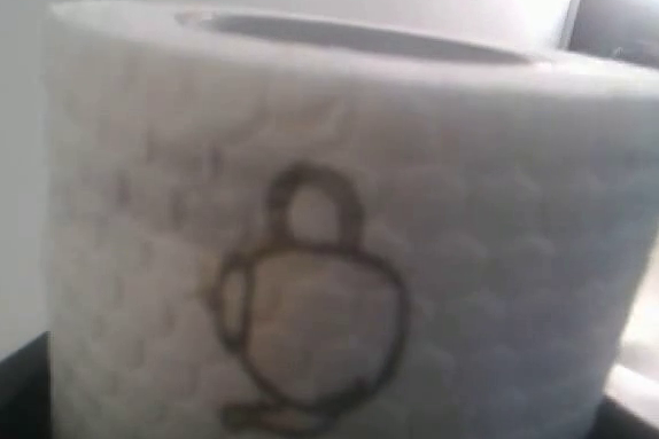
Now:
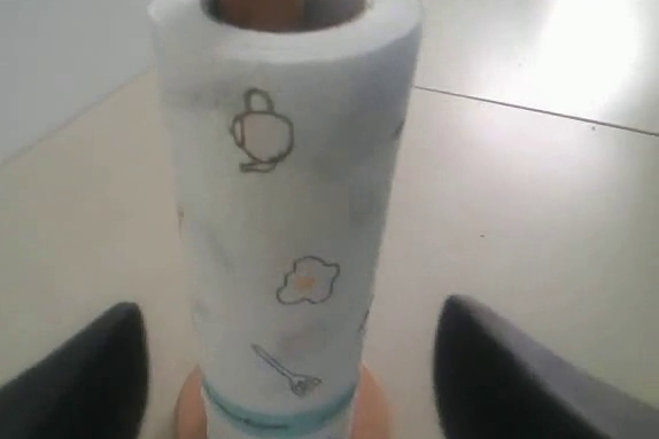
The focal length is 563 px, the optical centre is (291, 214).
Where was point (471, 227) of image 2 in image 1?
out of view
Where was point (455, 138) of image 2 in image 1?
out of view
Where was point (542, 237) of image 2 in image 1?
out of view
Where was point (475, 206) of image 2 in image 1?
out of view
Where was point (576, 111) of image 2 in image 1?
out of view
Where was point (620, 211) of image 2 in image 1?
out of view
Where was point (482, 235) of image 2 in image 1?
out of view
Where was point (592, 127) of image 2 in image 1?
out of view
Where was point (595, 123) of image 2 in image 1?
out of view
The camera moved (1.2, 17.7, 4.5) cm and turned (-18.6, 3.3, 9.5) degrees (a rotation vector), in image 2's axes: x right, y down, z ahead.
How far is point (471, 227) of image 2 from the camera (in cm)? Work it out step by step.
In image 1: out of view, so can't triangulate
Depth ≈ 46.8 cm
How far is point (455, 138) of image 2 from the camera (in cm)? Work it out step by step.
In image 1: out of view, so can't triangulate
Depth ≈ 56.9 cm
